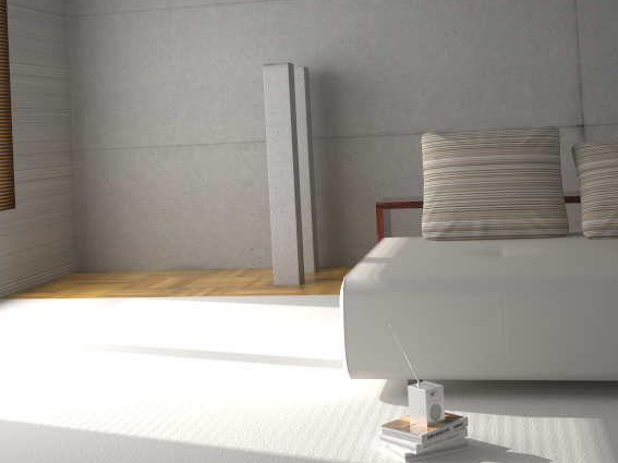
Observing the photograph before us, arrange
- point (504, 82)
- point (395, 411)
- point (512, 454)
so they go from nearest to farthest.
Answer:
point (512, 454)
point (395, 411)
point (504, 82)

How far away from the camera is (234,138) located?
8.35 m

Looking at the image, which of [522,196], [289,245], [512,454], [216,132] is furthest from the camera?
[216,132]

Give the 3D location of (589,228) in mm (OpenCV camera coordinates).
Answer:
(1469, -23, 5134)

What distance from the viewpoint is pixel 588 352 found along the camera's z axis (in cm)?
404

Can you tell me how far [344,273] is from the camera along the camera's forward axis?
785 centimetres

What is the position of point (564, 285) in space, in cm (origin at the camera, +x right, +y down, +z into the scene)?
(105, 22, 405)

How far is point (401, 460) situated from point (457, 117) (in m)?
4.87

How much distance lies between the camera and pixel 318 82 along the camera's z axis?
8151 mm

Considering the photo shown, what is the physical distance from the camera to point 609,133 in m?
7.74

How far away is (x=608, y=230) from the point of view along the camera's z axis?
201 inches

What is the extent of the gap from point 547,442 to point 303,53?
5.15 m

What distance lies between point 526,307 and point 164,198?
5.01m

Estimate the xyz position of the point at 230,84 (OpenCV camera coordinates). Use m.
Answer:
(-0.68, -1.28, 8.30)

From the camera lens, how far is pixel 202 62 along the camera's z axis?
328 inches

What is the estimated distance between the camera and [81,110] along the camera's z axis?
28.2 feet

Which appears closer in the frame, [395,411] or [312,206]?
[395,411]

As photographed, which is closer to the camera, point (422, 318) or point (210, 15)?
point (422, 318)

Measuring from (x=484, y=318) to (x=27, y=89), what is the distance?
5054 mm

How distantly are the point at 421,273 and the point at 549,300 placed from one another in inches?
21.6

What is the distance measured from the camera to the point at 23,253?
25.6 ft

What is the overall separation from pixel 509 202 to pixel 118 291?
345 cm

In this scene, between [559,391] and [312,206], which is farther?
[312,206]
